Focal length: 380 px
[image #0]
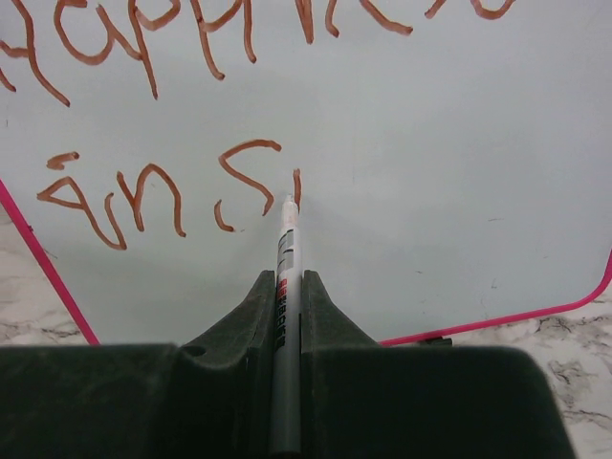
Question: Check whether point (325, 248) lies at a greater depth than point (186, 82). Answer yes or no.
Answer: yes

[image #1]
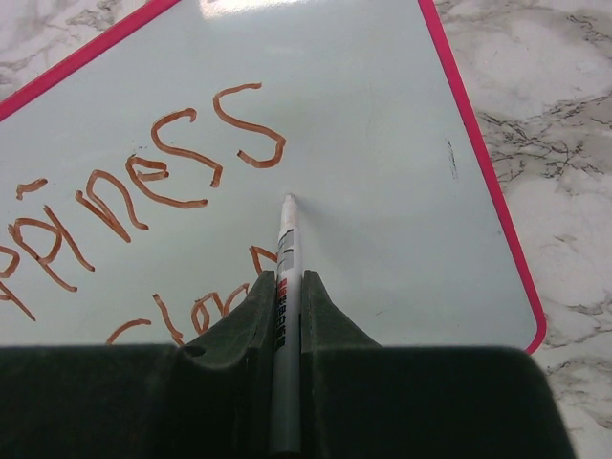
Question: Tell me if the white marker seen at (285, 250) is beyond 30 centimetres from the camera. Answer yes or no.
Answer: no

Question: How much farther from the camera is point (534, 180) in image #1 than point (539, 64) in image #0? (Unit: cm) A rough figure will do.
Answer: 10 centimetres

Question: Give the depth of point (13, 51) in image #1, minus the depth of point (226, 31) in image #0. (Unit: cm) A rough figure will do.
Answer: 26 centimetres

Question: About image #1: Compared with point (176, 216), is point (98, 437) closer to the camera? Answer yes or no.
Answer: yes

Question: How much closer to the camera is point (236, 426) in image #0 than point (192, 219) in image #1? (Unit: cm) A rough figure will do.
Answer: 13 centimetres

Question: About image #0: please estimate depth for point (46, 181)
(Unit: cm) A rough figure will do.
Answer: 19 centimetres

